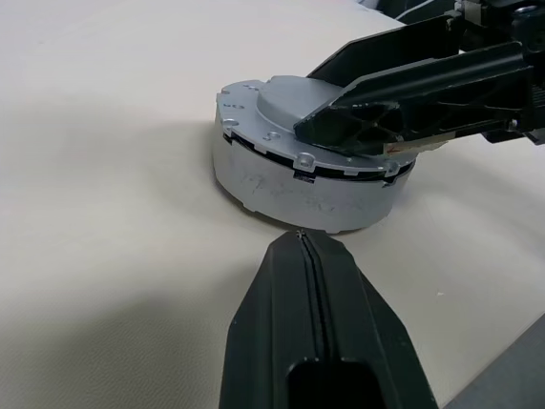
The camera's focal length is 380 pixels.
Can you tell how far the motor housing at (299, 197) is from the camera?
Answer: approximately 141 millimetres
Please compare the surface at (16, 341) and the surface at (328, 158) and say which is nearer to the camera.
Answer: the surface at (16, 341)
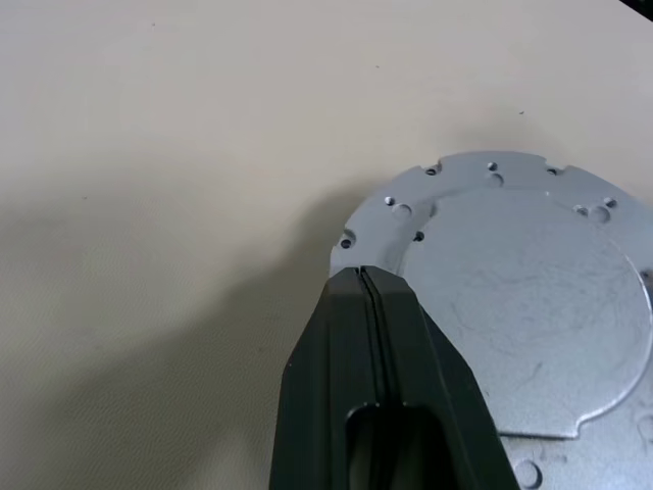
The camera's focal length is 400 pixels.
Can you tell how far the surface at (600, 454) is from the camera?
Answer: approximately 76 millimetres
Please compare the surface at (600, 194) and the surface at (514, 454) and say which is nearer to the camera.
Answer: the surface at (514, 454)
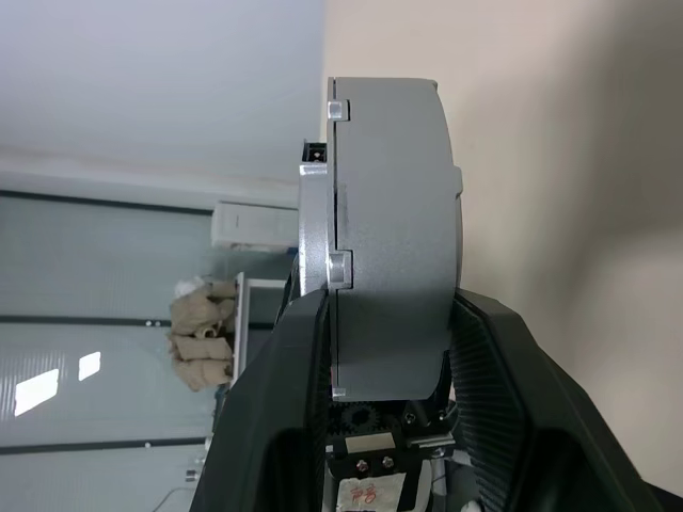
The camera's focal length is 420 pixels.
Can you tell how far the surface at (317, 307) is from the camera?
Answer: approximately 79 millimetres
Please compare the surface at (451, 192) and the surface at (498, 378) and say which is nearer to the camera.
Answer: the surface at (498, 378)
